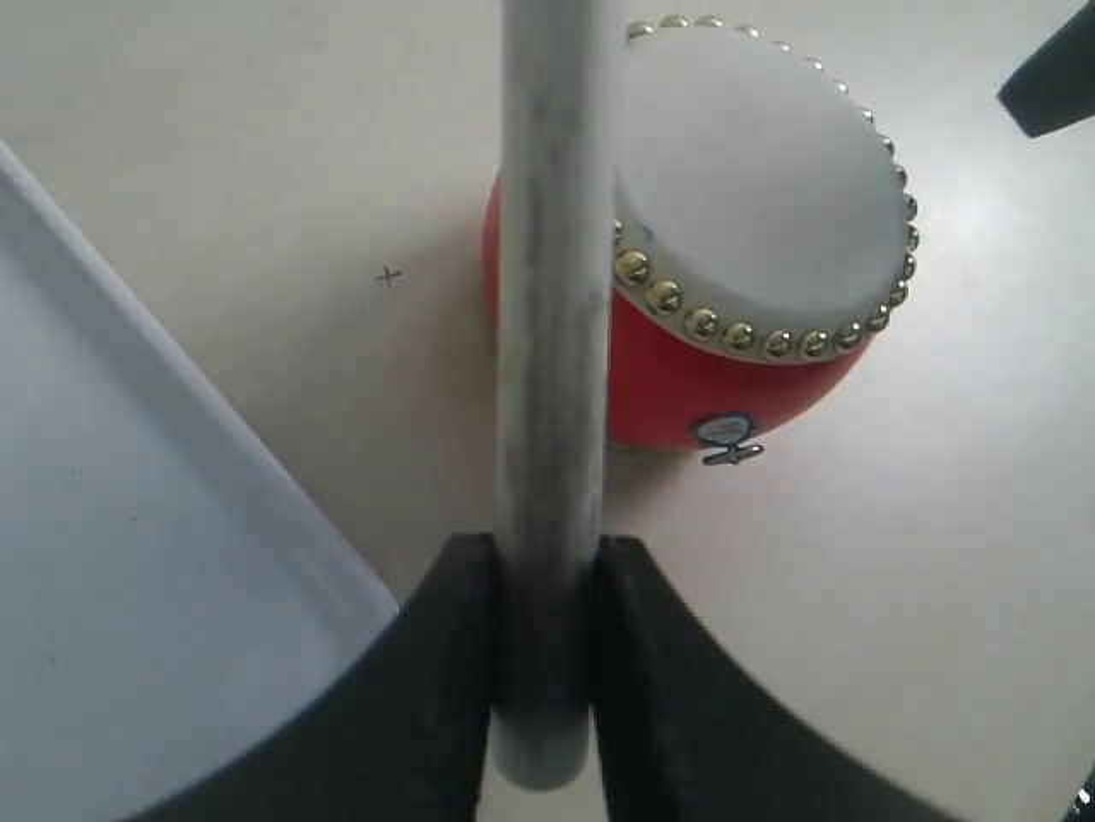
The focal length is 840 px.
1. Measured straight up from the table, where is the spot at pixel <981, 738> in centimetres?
0.0
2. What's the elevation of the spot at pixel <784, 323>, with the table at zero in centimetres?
10.2
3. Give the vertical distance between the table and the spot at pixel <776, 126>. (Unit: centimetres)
10.5
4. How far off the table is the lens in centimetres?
27.9
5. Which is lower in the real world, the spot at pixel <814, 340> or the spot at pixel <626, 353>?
spot at pixel <626, 353>
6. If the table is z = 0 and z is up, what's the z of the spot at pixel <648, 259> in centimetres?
10.1
